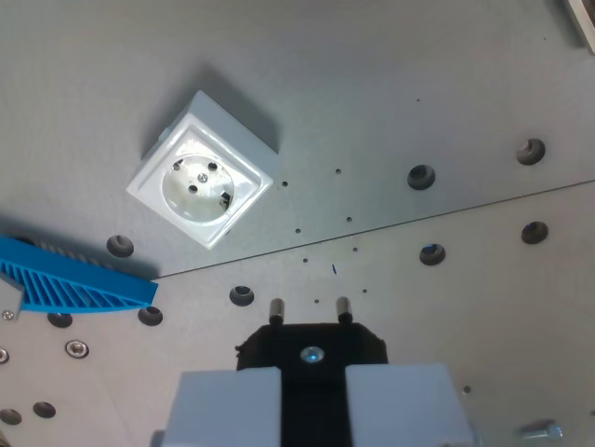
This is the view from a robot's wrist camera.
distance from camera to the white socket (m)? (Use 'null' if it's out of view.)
Around 0.34 meters.
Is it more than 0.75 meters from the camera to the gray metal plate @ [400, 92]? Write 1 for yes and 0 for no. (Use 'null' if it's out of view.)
0
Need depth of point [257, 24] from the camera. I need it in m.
0.33 meters.
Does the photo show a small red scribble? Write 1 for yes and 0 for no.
0
